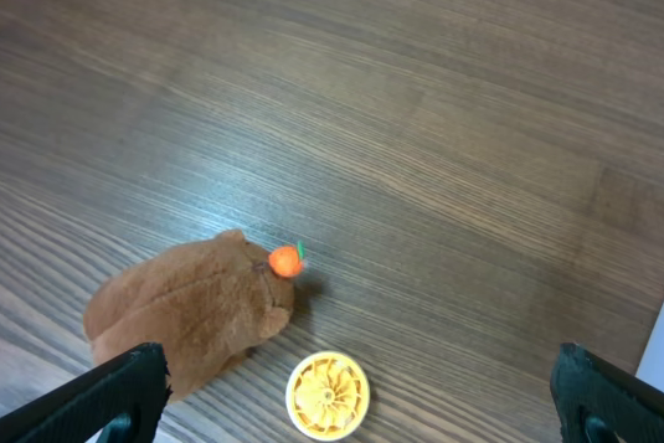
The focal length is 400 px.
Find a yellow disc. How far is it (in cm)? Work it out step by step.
Pixel: (327, 386)
Edge pixels: (290, 377), (363, 414)
Size in the image = sqrt((363 - 290)^2 + (414 - 377)^2) = 82 px
True size ≈ 5.0 cm
Distance = focal length * true size / size in the image = 400 * 5.0 / 82 = 24.4 cm
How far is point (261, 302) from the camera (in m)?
0.229
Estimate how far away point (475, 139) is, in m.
0.337
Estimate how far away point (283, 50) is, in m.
0.361
